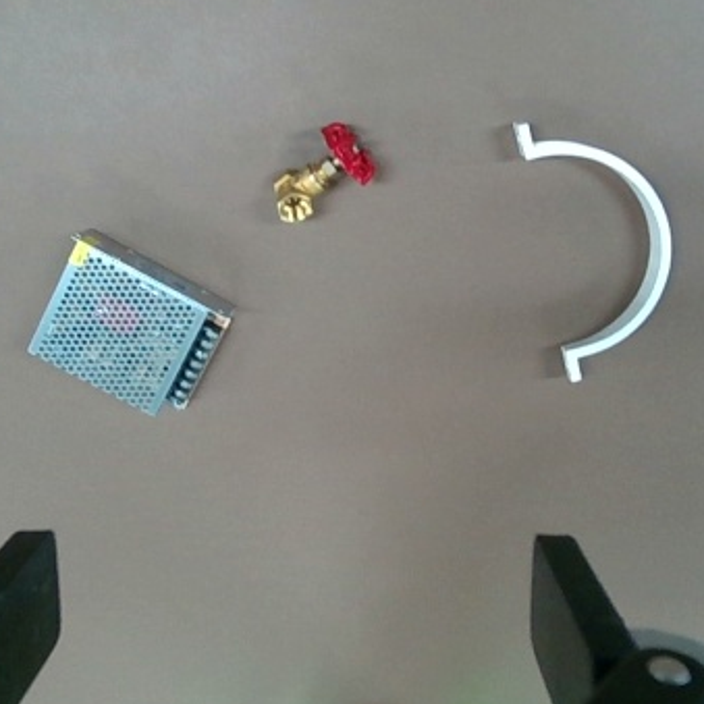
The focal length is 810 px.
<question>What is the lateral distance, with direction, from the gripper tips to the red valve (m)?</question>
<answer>About 0.007 m right.</answer>
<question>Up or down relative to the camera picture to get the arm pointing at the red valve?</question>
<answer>Up, toward the red valve.</answer>
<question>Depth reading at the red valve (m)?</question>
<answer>It's roughly 0.561 m from the lens.</answer>
